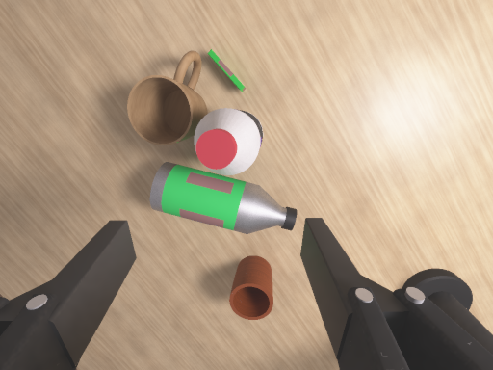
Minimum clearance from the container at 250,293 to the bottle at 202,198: 5.8 cm
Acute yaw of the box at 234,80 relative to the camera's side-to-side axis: 47 degrees
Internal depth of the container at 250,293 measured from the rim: 6.6 cm
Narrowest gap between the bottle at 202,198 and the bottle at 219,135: 2.4 cm
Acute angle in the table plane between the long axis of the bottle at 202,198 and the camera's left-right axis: 13 degrees
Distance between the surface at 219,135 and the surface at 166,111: 18.5 cm
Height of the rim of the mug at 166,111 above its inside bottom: 7.5 cm
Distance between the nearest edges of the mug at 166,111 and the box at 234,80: 1.2 cm
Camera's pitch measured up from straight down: 17 degrees
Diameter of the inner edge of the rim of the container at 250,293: 5.0 cm
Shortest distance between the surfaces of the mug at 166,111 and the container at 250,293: 19.9 cm
